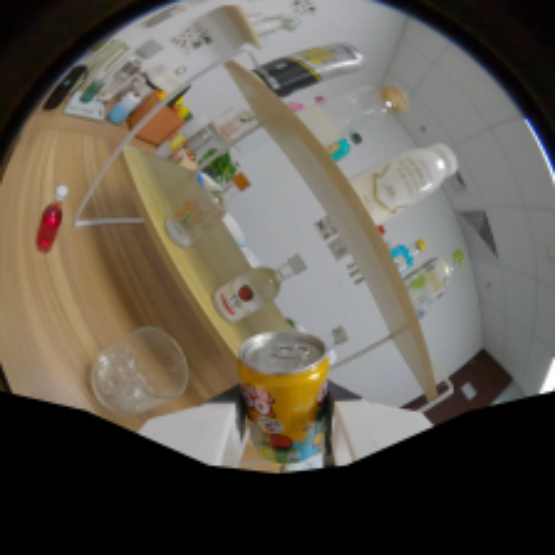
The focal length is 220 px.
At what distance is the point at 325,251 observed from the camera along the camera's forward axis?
77.09 inches

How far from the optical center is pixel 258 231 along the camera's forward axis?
6.597 feet

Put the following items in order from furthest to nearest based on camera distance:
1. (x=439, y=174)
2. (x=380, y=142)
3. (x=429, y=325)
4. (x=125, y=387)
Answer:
(x=429, y=325), (x=380, y=142), (x=439, y=174), (x=125, y=387)

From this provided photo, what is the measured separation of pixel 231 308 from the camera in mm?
209

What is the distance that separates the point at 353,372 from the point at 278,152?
2.460 m

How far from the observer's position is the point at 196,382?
0.320 m

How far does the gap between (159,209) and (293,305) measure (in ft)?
6.440

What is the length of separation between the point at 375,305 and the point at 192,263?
2.112 m

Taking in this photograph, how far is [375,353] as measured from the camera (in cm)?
210.6

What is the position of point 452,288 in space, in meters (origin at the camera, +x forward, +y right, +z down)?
(1.815, 1.939, 0.107)

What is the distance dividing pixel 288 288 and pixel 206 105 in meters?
1.713

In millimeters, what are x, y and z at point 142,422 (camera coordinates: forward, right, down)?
(185, -172, 183)

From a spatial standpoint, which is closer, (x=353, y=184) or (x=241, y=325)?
(x=353, y=184)

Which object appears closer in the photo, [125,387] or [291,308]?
[125,387]

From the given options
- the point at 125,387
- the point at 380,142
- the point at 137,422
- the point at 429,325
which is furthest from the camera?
the point at 429,325

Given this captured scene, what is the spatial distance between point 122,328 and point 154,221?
0.170m

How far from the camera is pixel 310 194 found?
1866 mm

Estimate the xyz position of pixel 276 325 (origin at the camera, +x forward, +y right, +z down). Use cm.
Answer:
(34.1, -0.2, 7.5)

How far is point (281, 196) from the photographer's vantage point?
75.16 inches

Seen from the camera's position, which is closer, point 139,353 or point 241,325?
point 139,353

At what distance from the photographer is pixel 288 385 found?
0.083 m

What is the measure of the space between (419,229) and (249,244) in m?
1.715

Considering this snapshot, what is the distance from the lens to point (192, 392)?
297 mm
